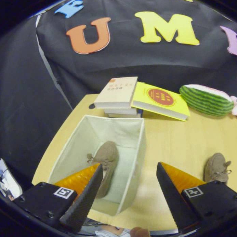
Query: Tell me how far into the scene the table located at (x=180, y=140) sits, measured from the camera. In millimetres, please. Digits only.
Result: 383
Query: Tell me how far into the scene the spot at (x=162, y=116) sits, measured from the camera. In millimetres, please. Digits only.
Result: 505
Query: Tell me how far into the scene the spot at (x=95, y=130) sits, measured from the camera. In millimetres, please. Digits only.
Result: 400
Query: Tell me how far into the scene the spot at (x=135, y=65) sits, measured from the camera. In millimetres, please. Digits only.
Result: 650
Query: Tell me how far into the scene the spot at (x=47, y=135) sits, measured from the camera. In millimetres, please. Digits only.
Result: 833
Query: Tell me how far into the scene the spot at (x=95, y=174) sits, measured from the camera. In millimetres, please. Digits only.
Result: 112
